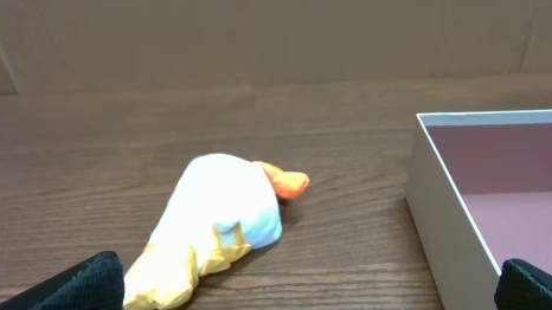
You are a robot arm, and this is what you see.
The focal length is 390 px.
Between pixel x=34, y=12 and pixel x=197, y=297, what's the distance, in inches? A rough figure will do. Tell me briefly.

In the real scene, pixel x=34, y=12 and pixel x=197, y=297 are separated by 19 inches, point to point.

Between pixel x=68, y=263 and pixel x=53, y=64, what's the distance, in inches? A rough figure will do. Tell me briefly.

In the real scene, pixel x=68, y=263 and pixel x=53, y=64 are separated by 15 inches, point to point.

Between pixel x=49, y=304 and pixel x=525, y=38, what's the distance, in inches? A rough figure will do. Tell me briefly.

In the real scene, pixel x=49, y=304 and pixel x=525, y=38 are separated by 27 inches, point to point.

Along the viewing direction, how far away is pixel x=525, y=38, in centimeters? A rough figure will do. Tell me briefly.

The z-distance from the camera to pixel x=525, y=38 is 56 centimeters.

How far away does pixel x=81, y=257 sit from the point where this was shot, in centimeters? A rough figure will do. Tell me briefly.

Pixel x=81, y=257 has a depth from the camera of 34 centimeters.

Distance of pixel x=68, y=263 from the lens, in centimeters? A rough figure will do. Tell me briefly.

From the viewpoint of this photo, pixel x=68, y=263 is 34 centimeters away.

